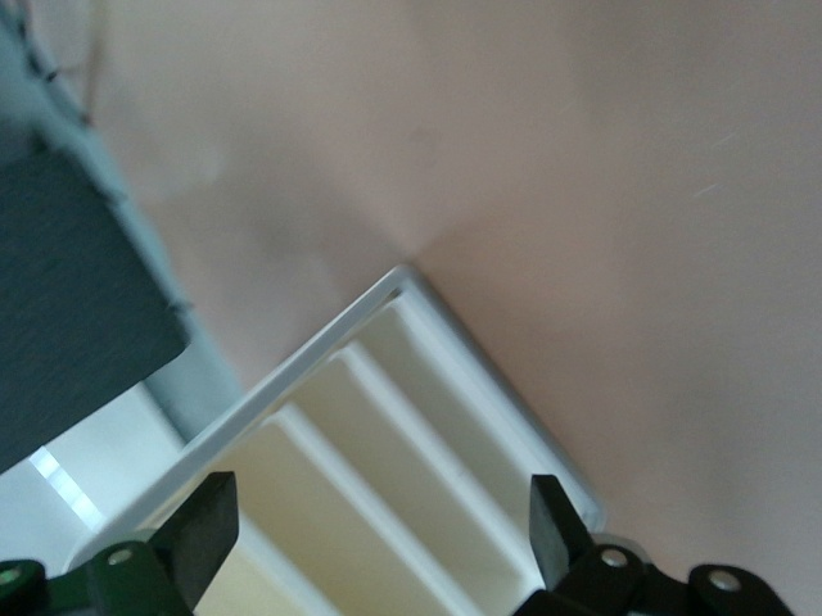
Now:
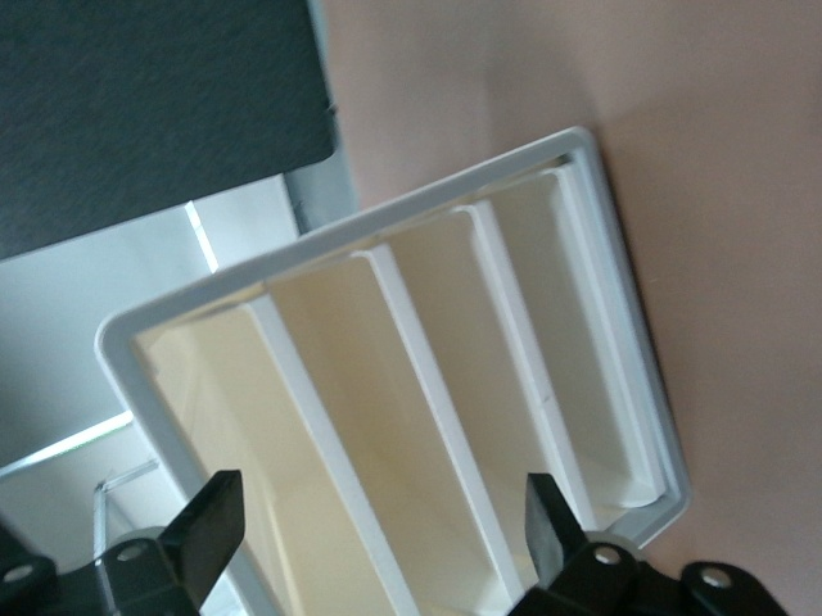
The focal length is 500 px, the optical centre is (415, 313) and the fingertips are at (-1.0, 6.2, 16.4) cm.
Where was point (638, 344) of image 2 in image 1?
[508, 397]
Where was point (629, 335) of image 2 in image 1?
[499, 395]
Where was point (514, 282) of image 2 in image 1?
[397, 393]
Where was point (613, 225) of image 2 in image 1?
[453, 322]
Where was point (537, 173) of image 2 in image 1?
[381, 309]
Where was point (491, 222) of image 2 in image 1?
[365, 354]
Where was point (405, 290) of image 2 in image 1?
[317, 432]
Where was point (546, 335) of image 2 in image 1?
[439, 423]
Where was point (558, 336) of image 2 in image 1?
[449, 420]
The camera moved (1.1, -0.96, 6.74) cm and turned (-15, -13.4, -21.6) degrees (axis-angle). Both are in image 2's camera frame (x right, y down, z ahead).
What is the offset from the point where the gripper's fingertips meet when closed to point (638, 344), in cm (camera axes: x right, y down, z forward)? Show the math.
In image 1: (508, 397)
Lens distortion: small, but the point shifts too little to triangulate reliably
Estimated depth ≈ 33.2 cm
Right of the camera ≈ 15.0 cm
Down from the camera ≈ 2.1 cm
From the fingertips = (right, down, depth) - fingertips = (15.0, 2.1, 33.2) - (-1.0, 6.2, 16.4) = (16.0, -4.1, 16.8) cm
Between the fingers? no
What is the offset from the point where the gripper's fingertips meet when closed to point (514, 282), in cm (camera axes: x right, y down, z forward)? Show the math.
In image 1: (397, 393)
Lens distortion: small
With the camera's turn undone = (397, 393) rotated by (15, 13.4, 21.6) degrees = (509, 274)
Shift in y = 274 - 282 = -8 px, too small to triangulate
Estimated depth ≈ 30.1 cm
Right of the camera = (x - centre x) × depth / focal length = (514 - 415) × 30.1 / 500 = 6.0 cm
Down from the camera = (y - centre y) × depth / focal length = (282 - 313) × 30.1 / 500 = -1.9 cm
From the fingertips = (right, down, depth) - fingertips = (6.0, -1.9, 30.1) - (-1.0, 6.2, 16.4) = (7.0, -8.1, 13.7) cm
Between the fingers? no
